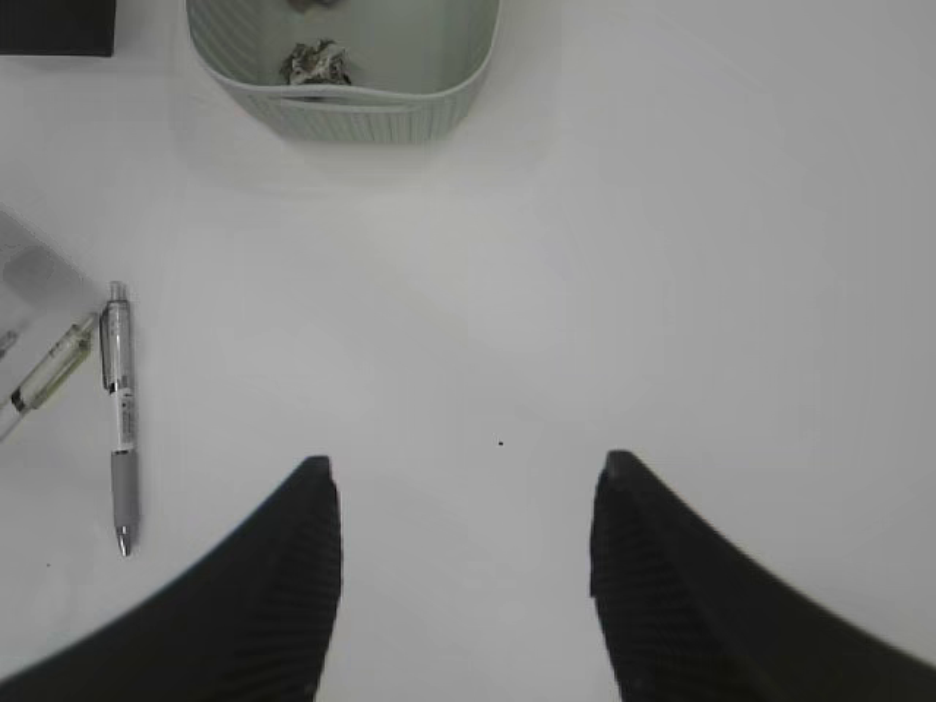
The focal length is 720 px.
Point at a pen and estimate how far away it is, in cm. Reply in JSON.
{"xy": [114, 318], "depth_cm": 40.4}
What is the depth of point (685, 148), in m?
0.438
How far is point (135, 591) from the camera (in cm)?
39.7
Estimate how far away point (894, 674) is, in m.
0.061
